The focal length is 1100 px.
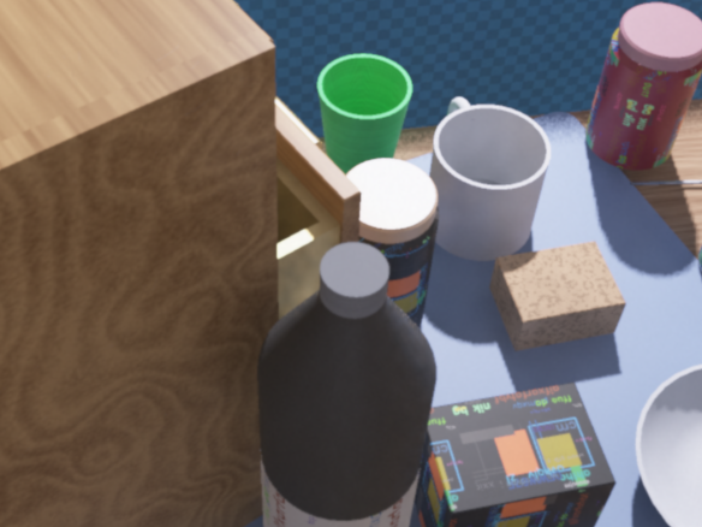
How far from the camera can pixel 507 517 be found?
666 mm

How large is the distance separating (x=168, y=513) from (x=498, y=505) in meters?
0.19

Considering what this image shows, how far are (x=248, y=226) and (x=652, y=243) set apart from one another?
494 millimetres

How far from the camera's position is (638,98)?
2.890 ft

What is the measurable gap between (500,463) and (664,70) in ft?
1.20

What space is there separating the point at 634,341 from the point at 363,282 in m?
0.43

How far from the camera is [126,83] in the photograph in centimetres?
41.4

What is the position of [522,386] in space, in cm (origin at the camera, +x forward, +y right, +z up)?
(80.9, 12.6, -9.0)

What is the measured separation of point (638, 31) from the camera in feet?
2.84

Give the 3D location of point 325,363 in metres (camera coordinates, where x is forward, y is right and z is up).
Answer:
(0.495, -0.012, -0.045)

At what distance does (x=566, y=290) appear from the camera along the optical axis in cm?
81.7

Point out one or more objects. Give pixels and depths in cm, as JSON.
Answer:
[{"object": "box", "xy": [510, 479], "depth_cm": 65.8}, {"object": "hex key", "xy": [683, 182], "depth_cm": 94.0}]

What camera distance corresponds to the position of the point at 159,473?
60.8 cm

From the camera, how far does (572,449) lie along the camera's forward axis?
0.67 m

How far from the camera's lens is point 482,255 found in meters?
0.88
